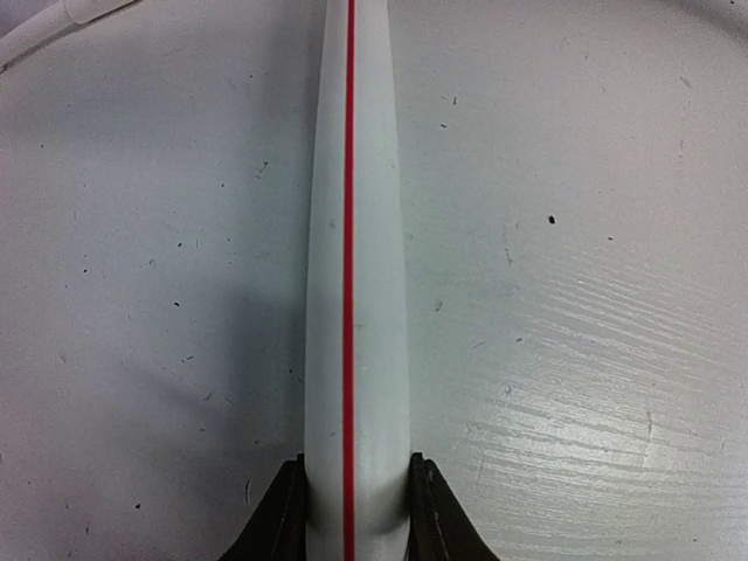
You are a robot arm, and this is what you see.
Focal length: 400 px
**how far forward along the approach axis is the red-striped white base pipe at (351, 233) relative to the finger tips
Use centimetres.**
about 4.6 cm

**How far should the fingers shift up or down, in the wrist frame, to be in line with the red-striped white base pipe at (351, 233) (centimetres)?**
4.8 cm up

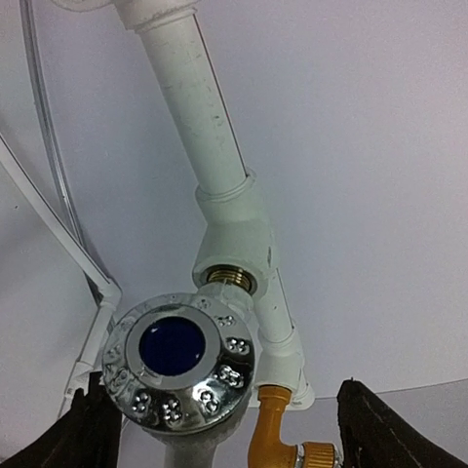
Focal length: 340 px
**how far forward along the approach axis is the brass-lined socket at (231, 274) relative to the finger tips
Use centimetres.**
about 7.4 cm

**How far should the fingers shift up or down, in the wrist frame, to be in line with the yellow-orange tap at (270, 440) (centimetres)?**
14.7 cm down

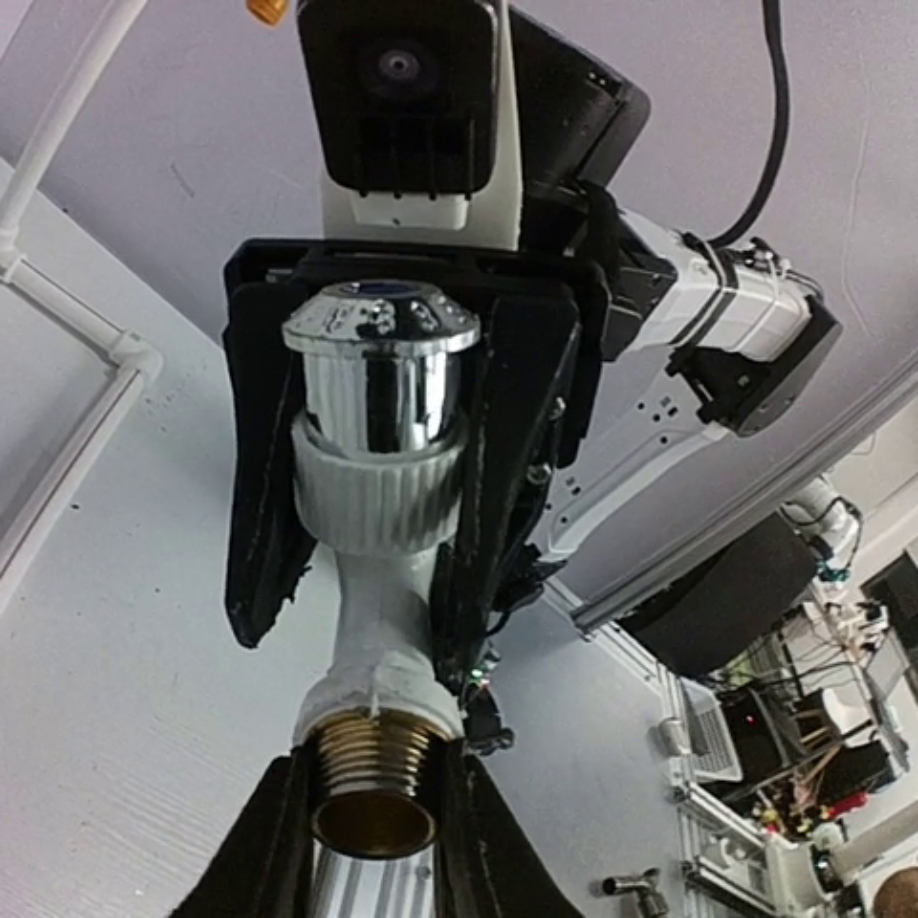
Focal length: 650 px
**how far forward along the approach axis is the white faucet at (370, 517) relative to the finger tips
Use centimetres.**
about 3.6 cm

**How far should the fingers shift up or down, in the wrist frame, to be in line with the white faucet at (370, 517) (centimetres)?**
2.7 cm up

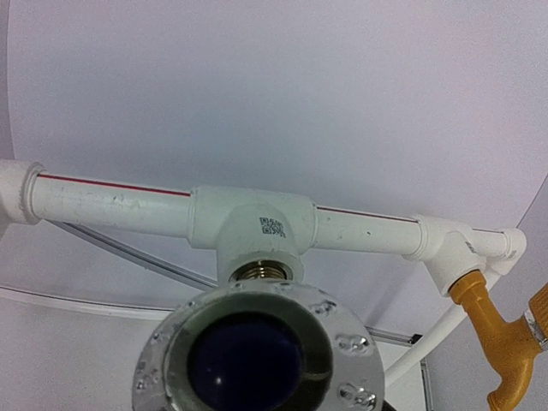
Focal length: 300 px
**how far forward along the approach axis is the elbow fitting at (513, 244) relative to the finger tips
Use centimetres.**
about 11.2 cm

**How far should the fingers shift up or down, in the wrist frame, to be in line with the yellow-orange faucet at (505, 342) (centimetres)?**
4.3 cm down

